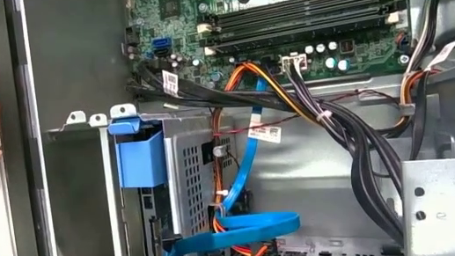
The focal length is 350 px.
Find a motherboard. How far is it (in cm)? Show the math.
Location: (218, 0)
Opposite edges: (127, 9), (408, 9)
Size in pixels = 408 - 127 = 281 px
Real size ~ 24.5 cm
Distance = focal length * real size / size in pixels = 350 * 24.5 / 281 = 30.5 cm
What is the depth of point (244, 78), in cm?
28.9
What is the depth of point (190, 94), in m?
0.26
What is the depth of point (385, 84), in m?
0.28
